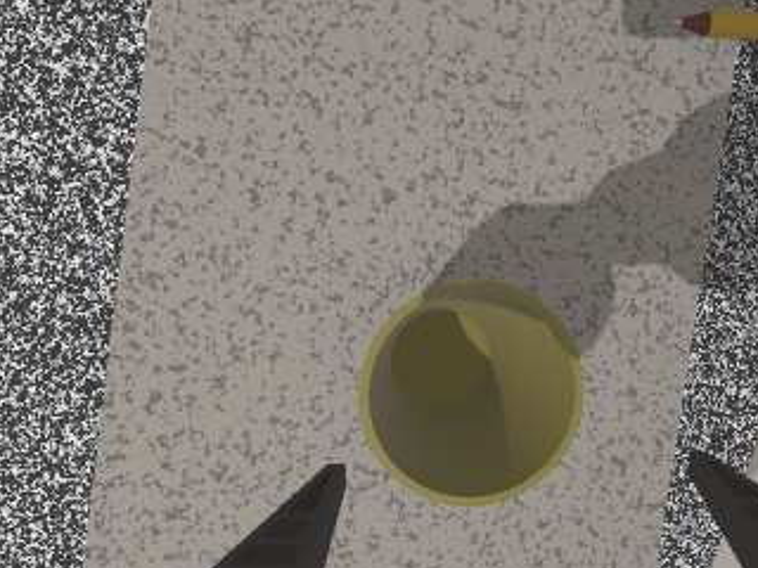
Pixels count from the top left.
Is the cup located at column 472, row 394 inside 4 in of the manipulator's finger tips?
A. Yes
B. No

B

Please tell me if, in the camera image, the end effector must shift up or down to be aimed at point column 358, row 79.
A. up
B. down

A

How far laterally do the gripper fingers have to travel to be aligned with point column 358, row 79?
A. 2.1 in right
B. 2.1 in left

B

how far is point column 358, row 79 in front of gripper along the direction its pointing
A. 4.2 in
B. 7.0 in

B

